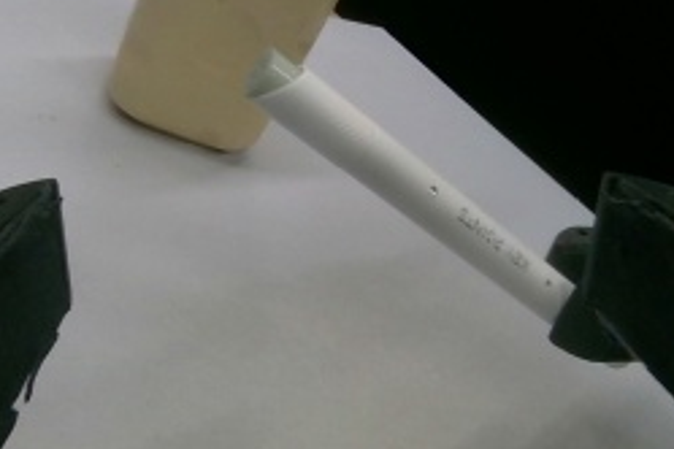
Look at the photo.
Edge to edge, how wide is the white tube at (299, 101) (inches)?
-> 0.4 in
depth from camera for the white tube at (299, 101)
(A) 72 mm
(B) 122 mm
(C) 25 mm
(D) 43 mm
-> B
